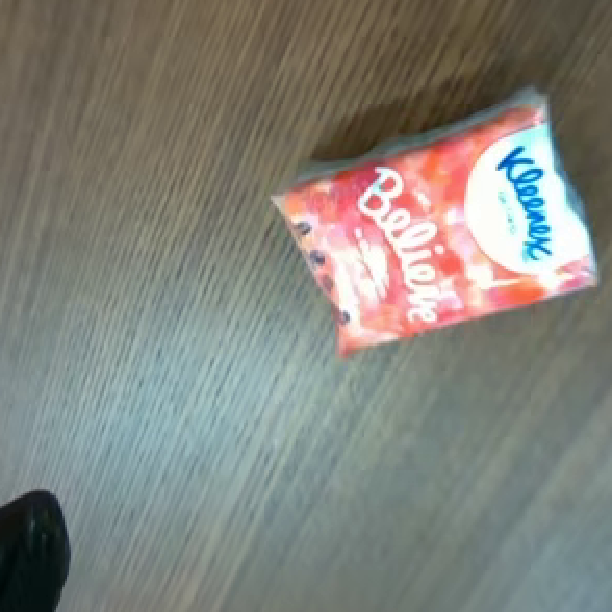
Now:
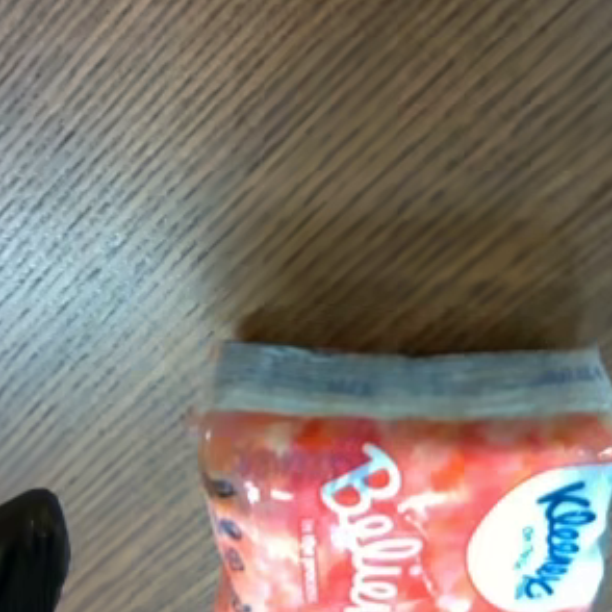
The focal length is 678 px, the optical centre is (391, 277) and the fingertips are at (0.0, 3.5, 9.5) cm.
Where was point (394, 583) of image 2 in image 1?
[430, 264]
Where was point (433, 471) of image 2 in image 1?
[420, 167]
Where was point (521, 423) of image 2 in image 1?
[471, 127]
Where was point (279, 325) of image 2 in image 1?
[330, 159]
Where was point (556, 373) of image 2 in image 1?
[500, 105]
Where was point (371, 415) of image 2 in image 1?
[380, 157]
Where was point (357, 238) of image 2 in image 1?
[355, 81]
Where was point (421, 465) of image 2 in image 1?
[412, 166]
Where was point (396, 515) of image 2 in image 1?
[409, 206]
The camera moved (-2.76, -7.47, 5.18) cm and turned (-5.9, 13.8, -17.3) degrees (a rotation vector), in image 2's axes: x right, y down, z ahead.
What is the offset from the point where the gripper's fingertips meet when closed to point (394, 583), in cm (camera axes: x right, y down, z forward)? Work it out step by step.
In image 1: (430, 264)
Lens distortion: small
With the camera's turn undone = (430, 264) rotated by (5.9, -13.8, 17.3) degrees = (280, 181)
Parallax in y = 181 − 583 = -402 px
Pixels from centre = 181 − 277 = -96 px
Depth = (focal length × move down − pixels from centre × move ahead) / parallax = (678 × (-7.47) − (-96) × 5.18) / (-402) = (-5064.66 − (-497.28)) / (-402) = -4567.38 / (-402) = 11.4 cm
Right of the camera = (x − centre x) × depth / focal length = (394 − 391) × 11.4 / 678 = 0.1 cm
Down from the camera = (y − centre y) × depth / focal length = (583 − 277) × 11.4 / 678 = 5.1 cm
Offset = (right, down, depth) − fingertips = (0.1, 5.1, 11.4) − (0.0, 3.5, 9.5) = (0.1, 1.6, 1.9) cm
Is that point where the fingertips would close? no
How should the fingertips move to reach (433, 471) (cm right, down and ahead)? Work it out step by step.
In image 1: (420, 167)
Lens distortion: small
With the camera's turn undone = (420, 167) rotated by (5.9, -13.8, 17.3) degrees = (300, 82)
Parallax in y = 82 − 471 = -389 px
Pixels from centre = 82 − 277 = -195 px
Depth = (focal length × move down − pixels from centre × move ahead) / parallax = (678 × (-7.47) − (-195) × 5.18) / (-389) = (-5064.66 − (-1010.1)) / (-389) = -4054.56 / (-389) = 10.4 cm
Right of the camera = (x − centre x) × depth / focal length = (433 − 391) × 10.4 / 678 = 0.6 cm
Down from the camera = (y − centre y) × depth / focal length = (471 − 277) × 10.4 / 678 = 3.0 cm
Offset = (right, down, depth) − fingertips = (0.6, 3.0, 10.4) − (0.0, 3.5, 9.5) = (0.6, -0.5, 0.9) cm
Is that point where the fingertips would close? maybe
